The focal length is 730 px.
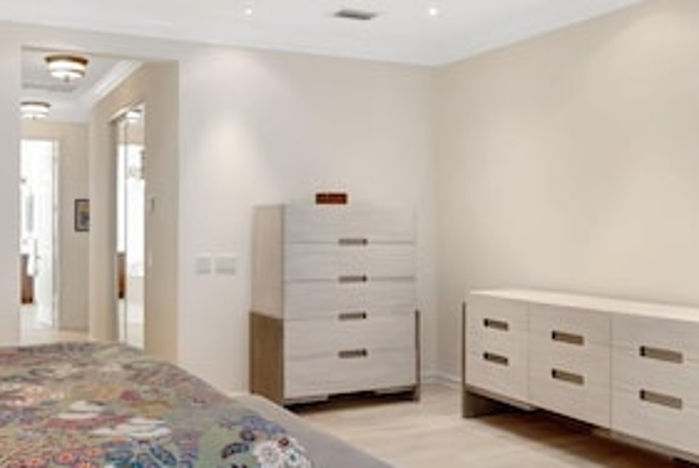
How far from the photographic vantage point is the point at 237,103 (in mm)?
4961

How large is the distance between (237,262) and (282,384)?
912 mm

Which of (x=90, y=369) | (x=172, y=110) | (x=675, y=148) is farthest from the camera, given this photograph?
(x=172, y=110)

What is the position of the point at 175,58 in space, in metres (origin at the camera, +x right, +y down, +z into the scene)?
(-1.18, -1.17, 4.77)

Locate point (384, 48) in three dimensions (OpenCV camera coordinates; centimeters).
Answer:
(23, -137, 546)

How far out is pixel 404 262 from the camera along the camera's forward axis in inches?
198

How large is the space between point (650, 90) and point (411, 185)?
1949 millimetres

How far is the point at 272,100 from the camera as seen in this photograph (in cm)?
508

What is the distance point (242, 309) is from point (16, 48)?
2223 mm

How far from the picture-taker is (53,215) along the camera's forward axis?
779cm

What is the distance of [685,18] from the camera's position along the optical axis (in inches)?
156

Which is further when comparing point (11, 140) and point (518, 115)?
point (518, 115)

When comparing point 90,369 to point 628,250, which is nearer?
point 90,369

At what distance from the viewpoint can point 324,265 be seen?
4740mm

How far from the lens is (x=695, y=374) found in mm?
3318

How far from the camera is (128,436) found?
165 cm

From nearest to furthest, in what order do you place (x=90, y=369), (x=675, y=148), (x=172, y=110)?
(x=90, y=369)
(x=675, y=148)
(x=172, y=110)

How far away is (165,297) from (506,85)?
277cm

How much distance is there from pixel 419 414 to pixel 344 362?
57cm

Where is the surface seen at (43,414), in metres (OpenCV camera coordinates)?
(-0.81, 0.47, 1.83)

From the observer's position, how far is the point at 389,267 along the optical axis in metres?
4.98

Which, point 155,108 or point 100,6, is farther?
point 155,108

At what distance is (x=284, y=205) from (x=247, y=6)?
49.7 inches
